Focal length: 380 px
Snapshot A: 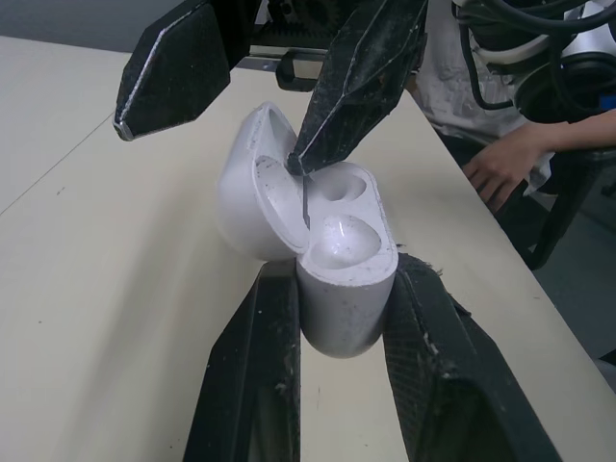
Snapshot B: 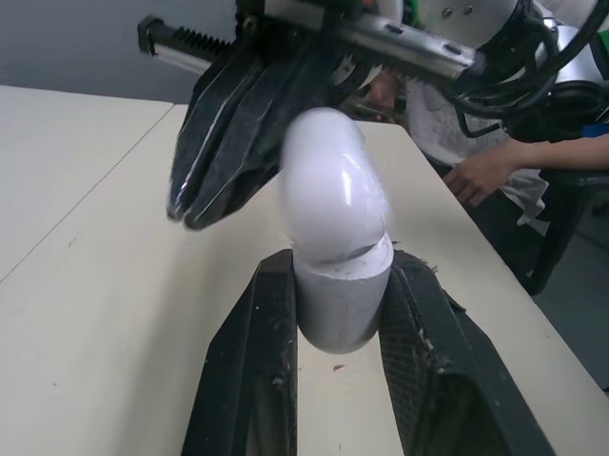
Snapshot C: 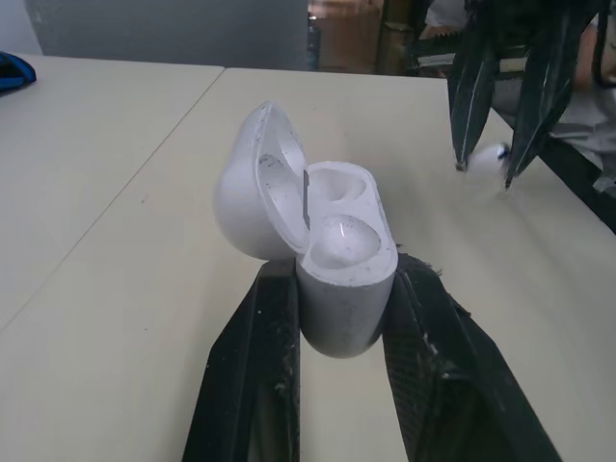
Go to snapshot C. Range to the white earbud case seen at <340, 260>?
7.7 cm
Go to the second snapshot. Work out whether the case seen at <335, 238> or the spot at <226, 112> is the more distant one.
the spot at <226, 112>
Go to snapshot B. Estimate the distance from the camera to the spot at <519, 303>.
29.4 cm
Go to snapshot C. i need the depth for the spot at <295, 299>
6.9 cm
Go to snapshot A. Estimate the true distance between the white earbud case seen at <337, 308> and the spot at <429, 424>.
2.5 cm
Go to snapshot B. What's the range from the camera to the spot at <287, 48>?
11.0 cm
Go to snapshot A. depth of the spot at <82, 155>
32.9 cm
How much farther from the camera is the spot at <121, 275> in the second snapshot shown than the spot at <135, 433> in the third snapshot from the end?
11.2 cm
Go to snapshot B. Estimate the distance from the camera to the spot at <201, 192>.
8.6 cm
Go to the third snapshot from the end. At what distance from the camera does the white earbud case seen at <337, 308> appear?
7.4 cm
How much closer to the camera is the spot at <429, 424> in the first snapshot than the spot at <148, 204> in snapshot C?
24.5 cm
